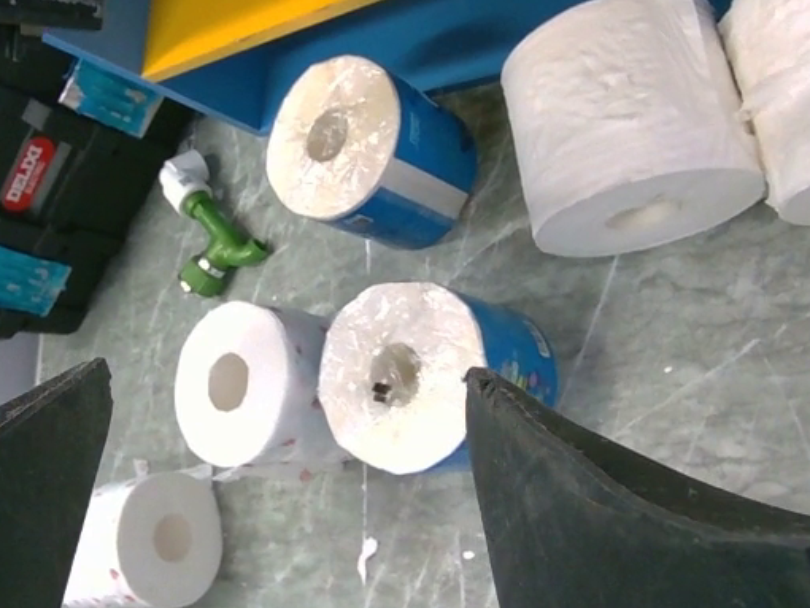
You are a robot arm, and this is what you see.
A point further along the ray from the dotted white roll at pixel (636, 145) past the blue roll at pixel (369, 161) lies on which side of the blue roll at pixel (369, 161), left or right?
A) left
B) right
=> A) left
If a tool must reach the blue roll at pixel (369, 161) from the side facing the dotted white roll at pixel (636, 145), is that left or right, from the camera's view?
A) left
B) right
=> B) right
